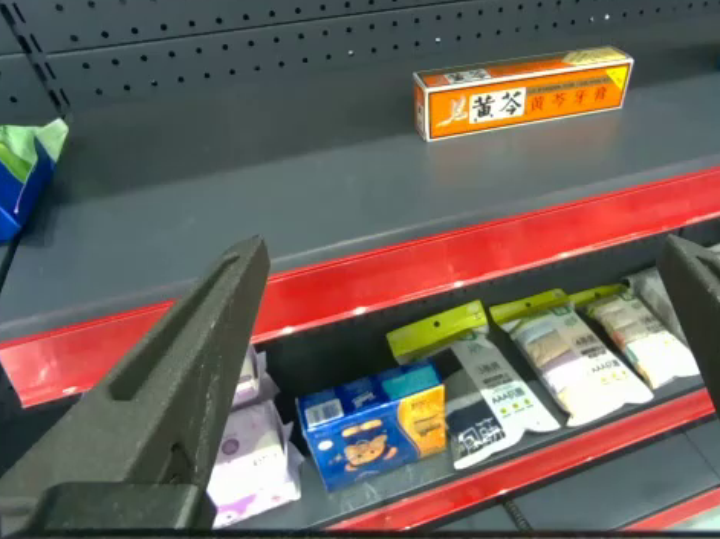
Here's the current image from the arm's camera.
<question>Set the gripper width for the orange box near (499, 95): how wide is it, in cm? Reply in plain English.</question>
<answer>The true width of the orange box near (499, 95) is 5.4 cm.</answer>
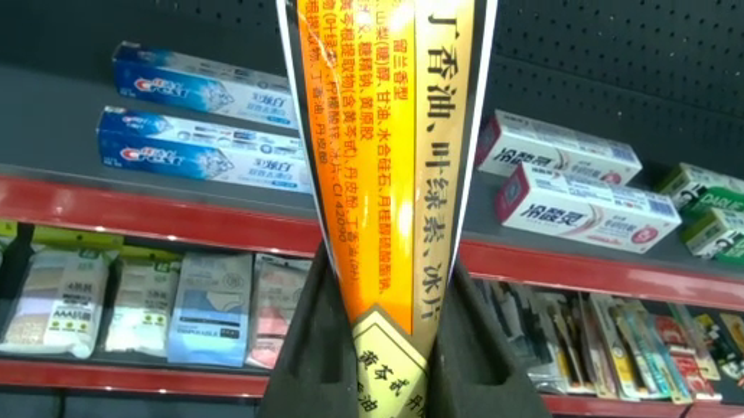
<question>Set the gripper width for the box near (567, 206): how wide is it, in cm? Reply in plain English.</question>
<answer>The true width of the box near (567, 206) is 6.8 cm.</answer>
